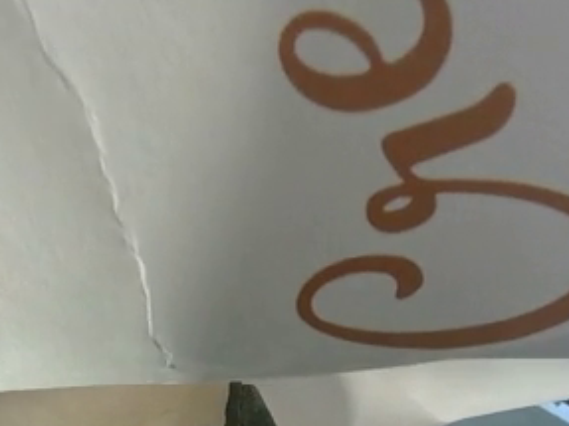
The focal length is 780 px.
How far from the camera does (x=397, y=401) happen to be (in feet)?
0.429

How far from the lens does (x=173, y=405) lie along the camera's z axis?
0.342 ft

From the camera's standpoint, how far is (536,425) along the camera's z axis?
1.342 ft

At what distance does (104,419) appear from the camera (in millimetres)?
105
